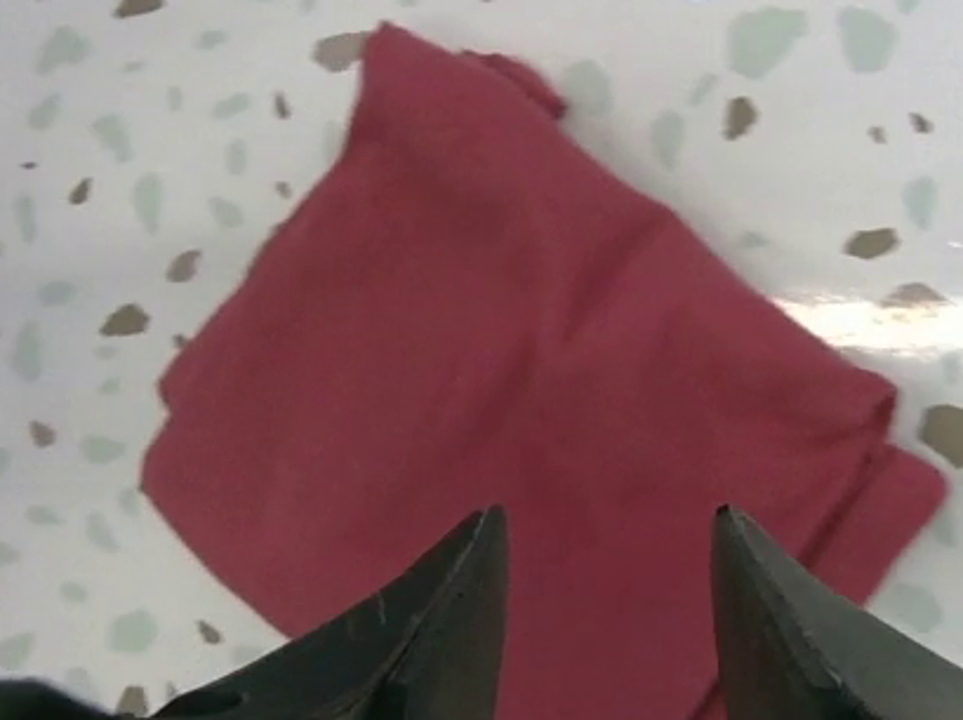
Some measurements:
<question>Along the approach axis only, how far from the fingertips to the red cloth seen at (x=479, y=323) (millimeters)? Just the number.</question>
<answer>100</answer>
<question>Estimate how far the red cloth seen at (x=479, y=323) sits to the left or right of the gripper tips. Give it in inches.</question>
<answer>1.4 left</answer>
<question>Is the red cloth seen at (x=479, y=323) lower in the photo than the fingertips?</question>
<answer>no</answer>
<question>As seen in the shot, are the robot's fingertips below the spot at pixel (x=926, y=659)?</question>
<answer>no</answer>
